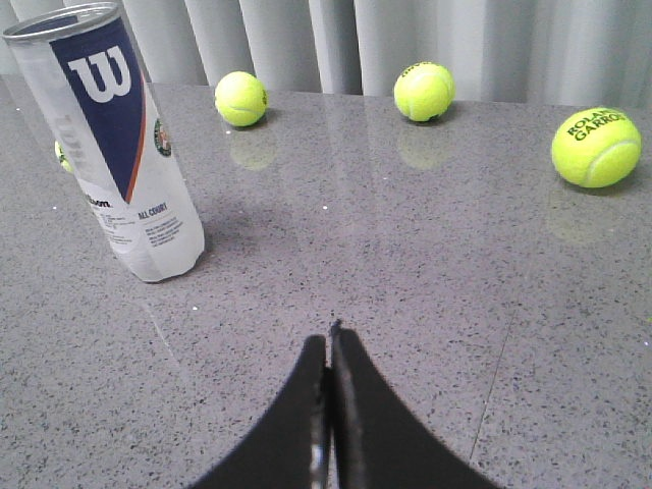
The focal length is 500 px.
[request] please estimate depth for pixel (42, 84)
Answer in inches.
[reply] 12.3 in
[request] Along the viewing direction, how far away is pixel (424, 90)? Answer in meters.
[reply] 0.561 m
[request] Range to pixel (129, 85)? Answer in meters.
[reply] 0.335 m
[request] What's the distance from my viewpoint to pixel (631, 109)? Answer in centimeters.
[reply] 55.7 cm
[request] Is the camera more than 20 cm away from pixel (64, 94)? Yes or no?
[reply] yes
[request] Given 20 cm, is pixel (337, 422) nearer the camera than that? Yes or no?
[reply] yes
